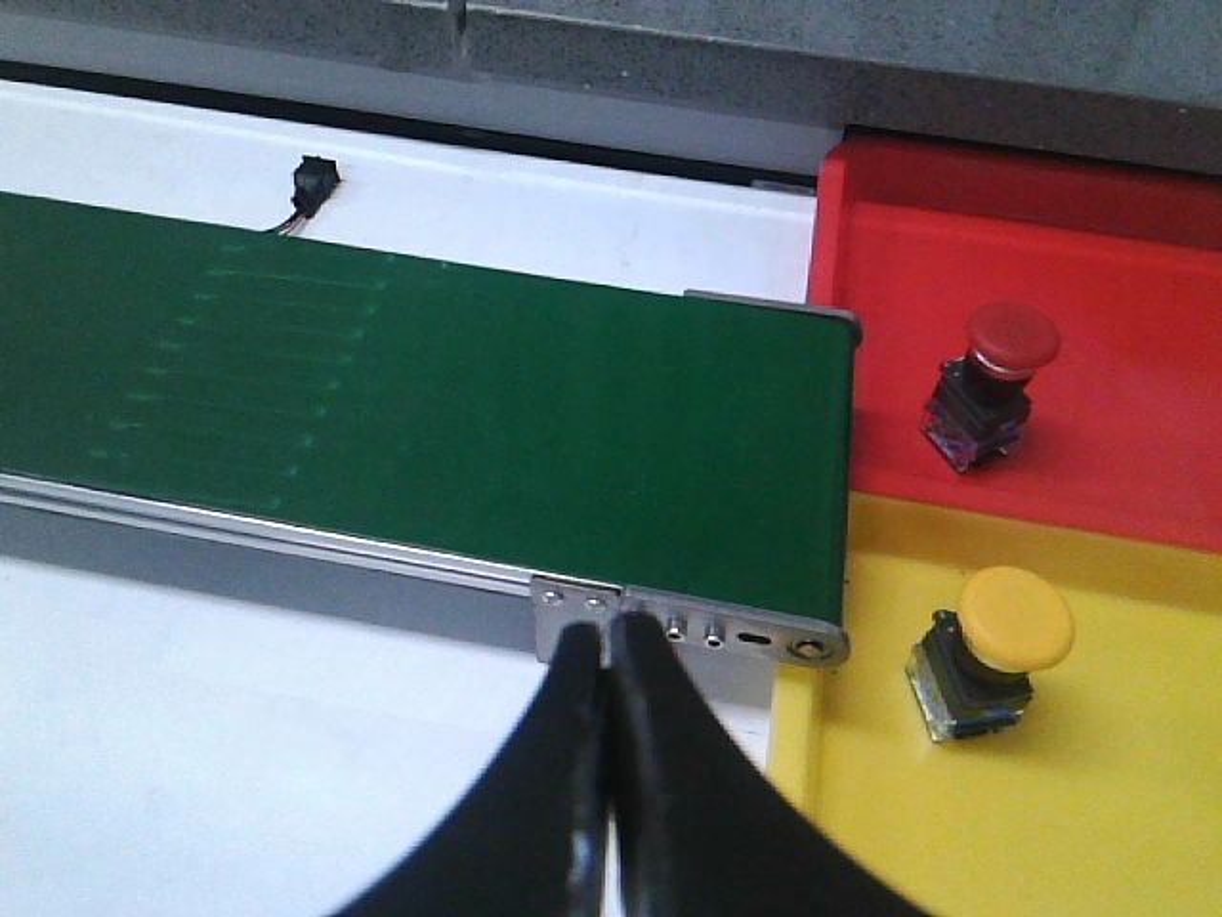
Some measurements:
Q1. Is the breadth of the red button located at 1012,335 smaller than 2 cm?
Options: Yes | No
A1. No

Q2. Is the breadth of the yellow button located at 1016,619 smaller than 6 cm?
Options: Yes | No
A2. Yes

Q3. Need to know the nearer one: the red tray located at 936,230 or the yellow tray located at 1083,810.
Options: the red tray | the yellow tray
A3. the yellow tray

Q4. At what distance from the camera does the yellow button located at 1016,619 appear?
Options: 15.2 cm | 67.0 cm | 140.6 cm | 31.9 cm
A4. 31.9 cm

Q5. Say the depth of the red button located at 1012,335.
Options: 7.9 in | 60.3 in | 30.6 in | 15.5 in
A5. 15.5 in

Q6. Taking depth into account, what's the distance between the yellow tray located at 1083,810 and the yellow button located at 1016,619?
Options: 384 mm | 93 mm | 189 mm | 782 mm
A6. 93 mm

